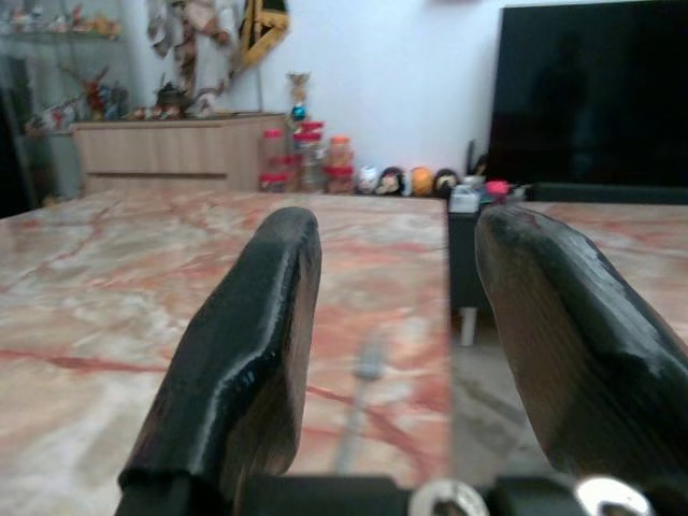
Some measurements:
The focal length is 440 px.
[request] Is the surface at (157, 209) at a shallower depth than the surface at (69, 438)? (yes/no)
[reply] no
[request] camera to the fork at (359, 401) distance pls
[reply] approx. 30.9 centimetres
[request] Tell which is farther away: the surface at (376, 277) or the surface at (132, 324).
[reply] the surface at (376, 277)
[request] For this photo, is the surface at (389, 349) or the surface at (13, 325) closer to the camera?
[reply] the surface at (389, 349)
